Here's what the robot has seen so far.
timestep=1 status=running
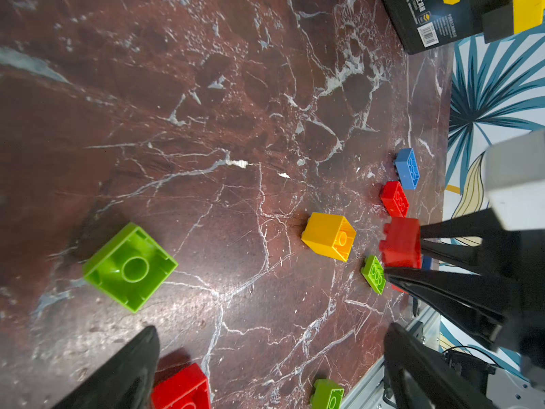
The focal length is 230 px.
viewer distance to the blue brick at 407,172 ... 393 mm
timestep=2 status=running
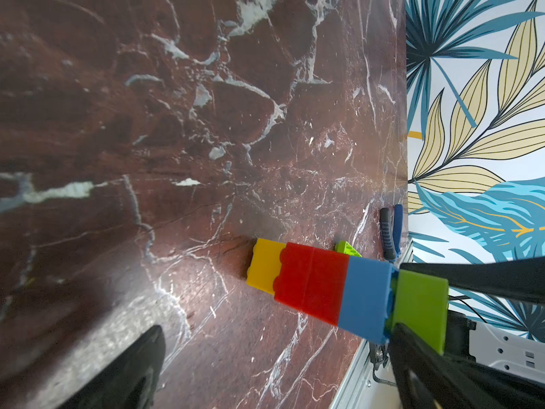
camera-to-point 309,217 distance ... 238 mm
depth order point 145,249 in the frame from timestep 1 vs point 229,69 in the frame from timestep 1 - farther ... Point 229,69 in the frame from timestep 1
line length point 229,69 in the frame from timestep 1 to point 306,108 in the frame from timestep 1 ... 92 mm
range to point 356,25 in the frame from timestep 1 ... 292 mm
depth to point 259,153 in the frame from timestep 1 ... 202 mm
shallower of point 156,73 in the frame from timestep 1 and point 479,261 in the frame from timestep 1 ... Point 156,73 in the frame from timestep 1
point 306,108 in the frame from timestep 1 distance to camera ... 238 mm
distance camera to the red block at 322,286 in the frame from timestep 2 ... 118 mm
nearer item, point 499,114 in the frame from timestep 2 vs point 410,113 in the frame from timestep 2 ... Point 499,114 in the frame from timestep 2
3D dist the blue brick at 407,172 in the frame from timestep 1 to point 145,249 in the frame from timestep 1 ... 408 mm
